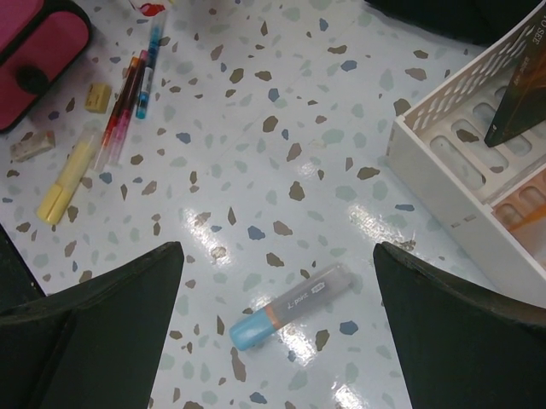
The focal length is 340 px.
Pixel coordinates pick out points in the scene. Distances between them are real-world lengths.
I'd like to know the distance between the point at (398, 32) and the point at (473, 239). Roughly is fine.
9 inches

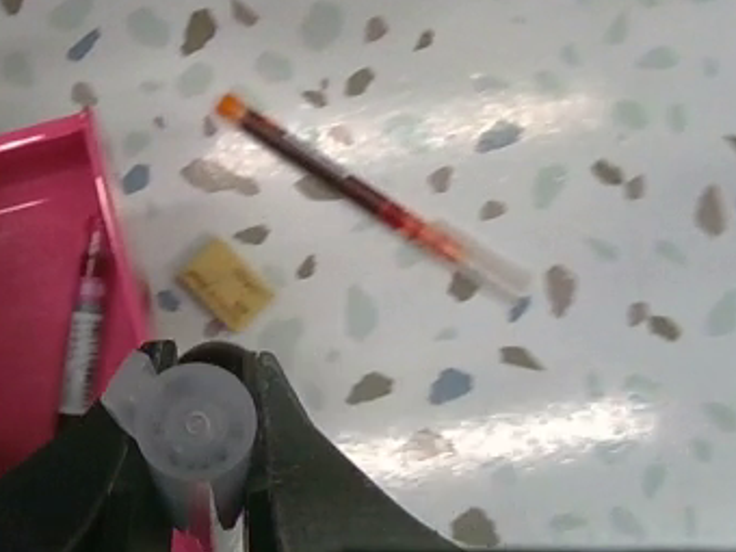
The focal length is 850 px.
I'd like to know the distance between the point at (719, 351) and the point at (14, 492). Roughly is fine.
13 inches

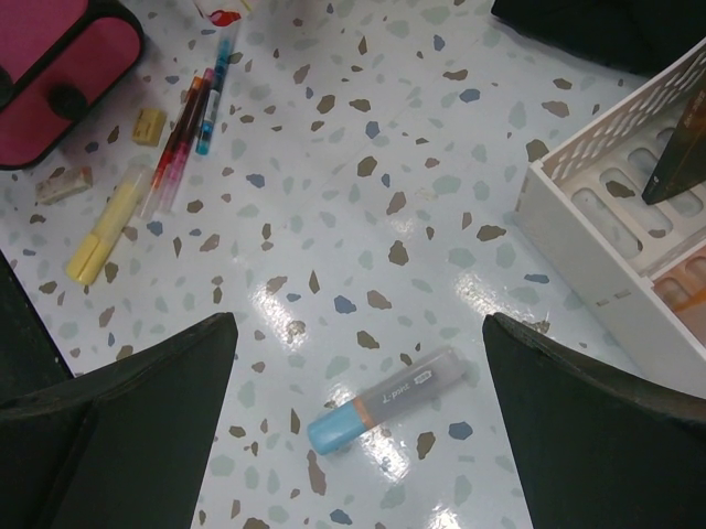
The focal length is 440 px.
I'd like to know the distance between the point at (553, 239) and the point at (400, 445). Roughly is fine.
7 inches

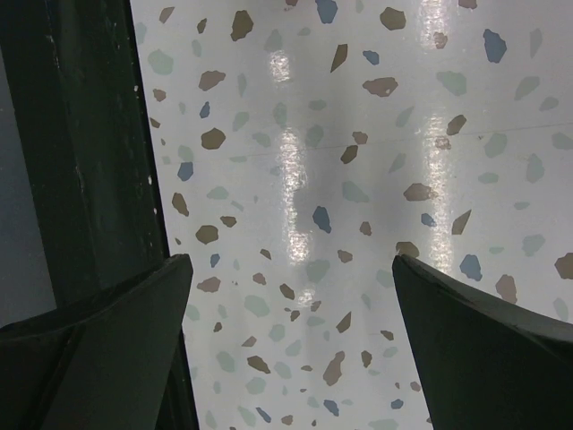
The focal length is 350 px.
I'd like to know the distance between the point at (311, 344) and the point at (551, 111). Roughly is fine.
9 inches

